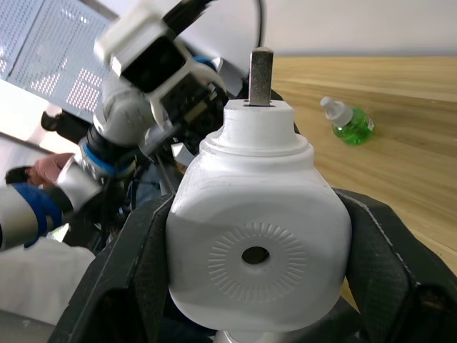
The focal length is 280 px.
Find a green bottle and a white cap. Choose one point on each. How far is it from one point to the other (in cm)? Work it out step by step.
Green bottle: pixel (353, 125), depth: about 35.2 cm
White cap: pixel (338, 112), depth: about 34.0 cm
Difference across the image: about 2.7 cm
Depth difference = 35.2 - 34.0 = 1.2 cm
Total distance = sqrt(difference across the image^2 + depth difference^2) = sqrt(2.7^2 + 1.2^2) = 3.0 cm
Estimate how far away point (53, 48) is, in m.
0.983
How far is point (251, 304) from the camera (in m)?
0.088
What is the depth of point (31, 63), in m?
0.980
